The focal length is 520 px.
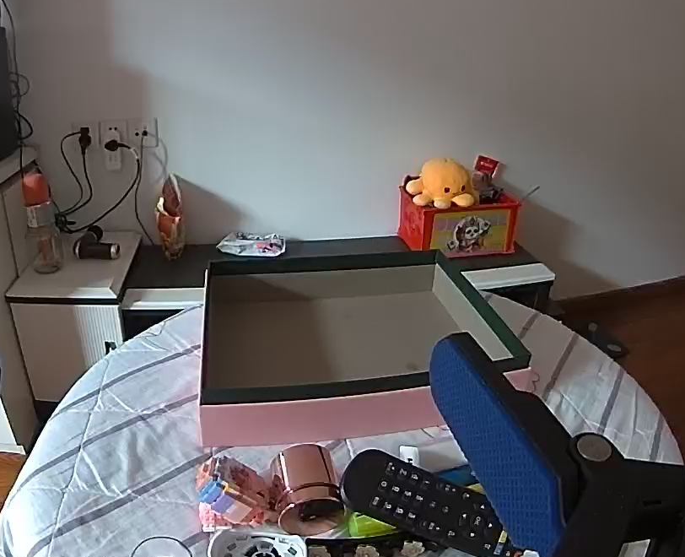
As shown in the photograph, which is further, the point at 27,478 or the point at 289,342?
the point at 289,342

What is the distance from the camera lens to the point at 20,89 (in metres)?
1.198

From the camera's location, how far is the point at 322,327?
0.562 m

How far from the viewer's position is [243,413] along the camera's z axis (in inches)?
15.09

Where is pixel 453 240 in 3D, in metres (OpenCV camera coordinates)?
(0.318, -0.099, 1.458)

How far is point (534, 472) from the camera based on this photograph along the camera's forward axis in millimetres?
80

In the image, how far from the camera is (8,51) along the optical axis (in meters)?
1.077

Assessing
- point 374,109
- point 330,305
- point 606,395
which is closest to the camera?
point 606,395

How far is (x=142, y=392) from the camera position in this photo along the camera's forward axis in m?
0.437

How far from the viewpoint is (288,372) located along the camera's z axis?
1.581ft

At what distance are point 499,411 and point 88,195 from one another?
149.9cm

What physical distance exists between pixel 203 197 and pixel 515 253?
0.950 m

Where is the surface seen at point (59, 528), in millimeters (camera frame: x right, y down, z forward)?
(-176, 181, 288)

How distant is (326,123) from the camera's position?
1449 millimetres

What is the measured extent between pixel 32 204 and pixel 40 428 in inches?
25.96

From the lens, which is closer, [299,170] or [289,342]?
[289,342]

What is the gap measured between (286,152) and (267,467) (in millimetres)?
1197

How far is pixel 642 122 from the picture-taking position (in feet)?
5.624

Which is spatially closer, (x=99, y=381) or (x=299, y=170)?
(x=99, y=381)

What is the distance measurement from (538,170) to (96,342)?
146.6cm

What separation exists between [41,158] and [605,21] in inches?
76.17

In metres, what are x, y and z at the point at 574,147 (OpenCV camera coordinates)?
(0.842, -0.414, 1.678)

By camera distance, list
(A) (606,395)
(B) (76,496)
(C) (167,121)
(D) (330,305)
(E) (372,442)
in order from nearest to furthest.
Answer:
(B) (76,496)
(E) (372,442)
(A) (606,395)
(D) (330,305)
(C) (167,121)
